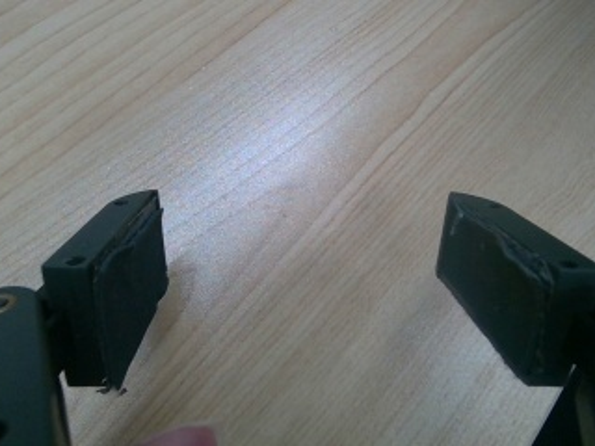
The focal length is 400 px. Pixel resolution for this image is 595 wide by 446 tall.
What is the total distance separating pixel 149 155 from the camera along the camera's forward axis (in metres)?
0.125

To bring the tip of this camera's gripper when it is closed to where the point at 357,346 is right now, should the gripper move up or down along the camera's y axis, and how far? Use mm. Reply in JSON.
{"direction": "down", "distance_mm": 29}

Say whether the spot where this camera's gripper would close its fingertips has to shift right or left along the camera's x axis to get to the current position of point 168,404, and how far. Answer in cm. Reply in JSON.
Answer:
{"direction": "left", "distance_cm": 3.7}

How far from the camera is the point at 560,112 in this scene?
16.2 cm

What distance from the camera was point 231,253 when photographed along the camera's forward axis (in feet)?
0.389

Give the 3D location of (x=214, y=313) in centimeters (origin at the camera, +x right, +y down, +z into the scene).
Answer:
(-2.3, 2.5, 11.1)

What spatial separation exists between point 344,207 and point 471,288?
1.91 inches

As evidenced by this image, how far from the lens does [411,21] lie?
0.548 ft

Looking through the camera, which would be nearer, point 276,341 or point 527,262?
point 527,262

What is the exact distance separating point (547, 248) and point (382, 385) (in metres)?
0.059

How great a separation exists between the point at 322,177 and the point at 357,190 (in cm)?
1.2

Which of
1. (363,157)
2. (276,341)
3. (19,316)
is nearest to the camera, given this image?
(19,316)

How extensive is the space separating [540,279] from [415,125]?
87mm

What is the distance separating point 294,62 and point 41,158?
0.302 ft

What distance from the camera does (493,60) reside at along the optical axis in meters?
0.167

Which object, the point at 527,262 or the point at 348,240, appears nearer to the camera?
the point at 527,262

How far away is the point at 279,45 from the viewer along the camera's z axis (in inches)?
5.93

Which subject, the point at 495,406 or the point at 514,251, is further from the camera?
the point at 495,406

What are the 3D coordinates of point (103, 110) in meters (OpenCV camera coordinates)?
(-0.064, -0.037, 0.128)

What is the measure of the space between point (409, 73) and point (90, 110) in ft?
0.382

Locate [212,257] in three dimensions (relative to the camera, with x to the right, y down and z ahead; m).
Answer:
(-0.025, 0.010, 0.117)

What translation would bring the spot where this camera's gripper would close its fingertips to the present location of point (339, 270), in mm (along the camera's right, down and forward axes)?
(8, 8, 10)

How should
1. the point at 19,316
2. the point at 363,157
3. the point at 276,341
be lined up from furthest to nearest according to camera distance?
the point at 363,157 → the point at 276,341 → the point at 19,316

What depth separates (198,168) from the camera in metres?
0.127

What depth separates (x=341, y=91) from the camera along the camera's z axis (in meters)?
0.147

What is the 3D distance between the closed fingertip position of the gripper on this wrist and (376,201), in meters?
0.033

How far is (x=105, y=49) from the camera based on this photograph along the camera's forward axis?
13.7 cm
